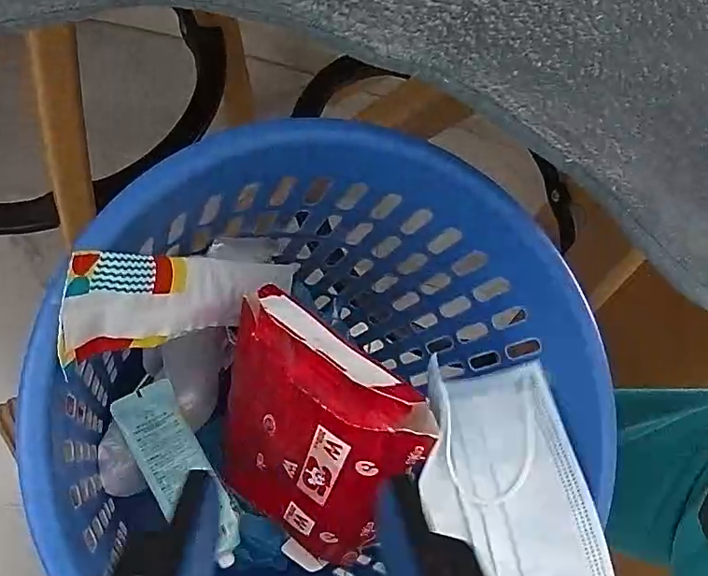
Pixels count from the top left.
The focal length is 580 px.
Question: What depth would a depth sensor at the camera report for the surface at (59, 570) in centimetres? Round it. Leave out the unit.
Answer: 14

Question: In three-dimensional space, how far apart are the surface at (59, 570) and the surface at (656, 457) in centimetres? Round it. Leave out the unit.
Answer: 37

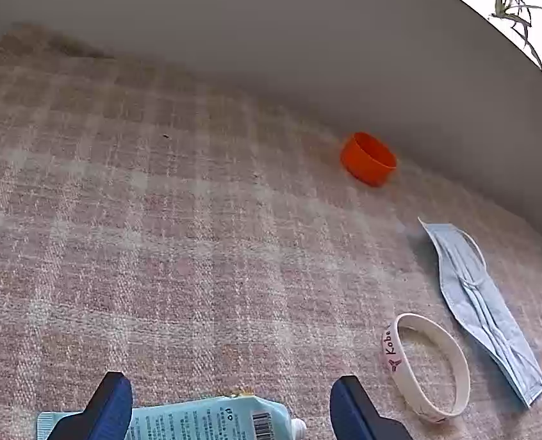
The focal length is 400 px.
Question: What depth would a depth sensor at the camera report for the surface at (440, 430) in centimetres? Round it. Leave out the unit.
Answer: 19

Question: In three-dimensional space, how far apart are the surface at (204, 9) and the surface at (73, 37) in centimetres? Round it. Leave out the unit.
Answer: 11

